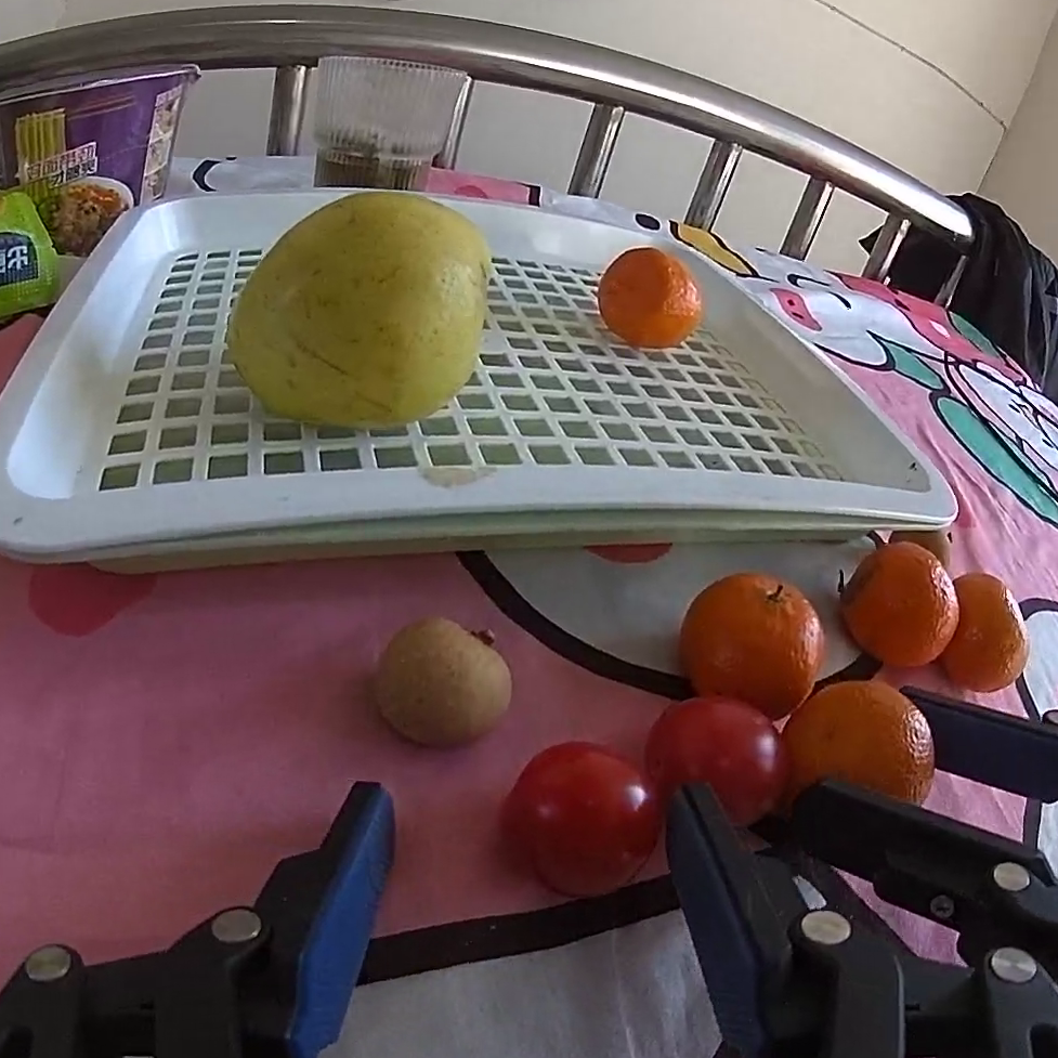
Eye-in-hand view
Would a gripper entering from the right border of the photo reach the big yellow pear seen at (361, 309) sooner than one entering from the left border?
No.

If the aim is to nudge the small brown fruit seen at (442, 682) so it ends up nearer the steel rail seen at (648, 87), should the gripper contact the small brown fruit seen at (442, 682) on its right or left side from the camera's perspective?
Left.

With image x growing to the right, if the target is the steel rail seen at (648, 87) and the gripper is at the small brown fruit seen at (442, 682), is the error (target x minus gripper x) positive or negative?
Positive.

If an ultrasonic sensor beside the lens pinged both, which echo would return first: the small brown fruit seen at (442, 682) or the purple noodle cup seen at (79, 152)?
The small brown fruit.

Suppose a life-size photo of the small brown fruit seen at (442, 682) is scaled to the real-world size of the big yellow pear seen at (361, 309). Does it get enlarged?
Yes.

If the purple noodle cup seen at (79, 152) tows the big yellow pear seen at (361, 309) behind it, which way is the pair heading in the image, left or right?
Left.

